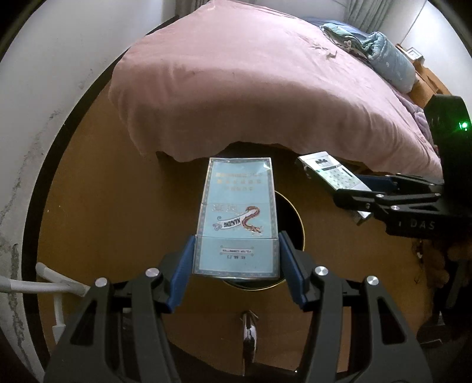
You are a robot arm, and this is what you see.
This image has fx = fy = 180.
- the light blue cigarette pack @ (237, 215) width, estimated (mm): 55
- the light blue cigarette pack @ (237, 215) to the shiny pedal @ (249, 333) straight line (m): 0.496
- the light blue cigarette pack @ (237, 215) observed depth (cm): 12.6
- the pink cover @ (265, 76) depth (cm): 33.5
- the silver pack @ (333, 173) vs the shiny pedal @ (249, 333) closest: silver pack
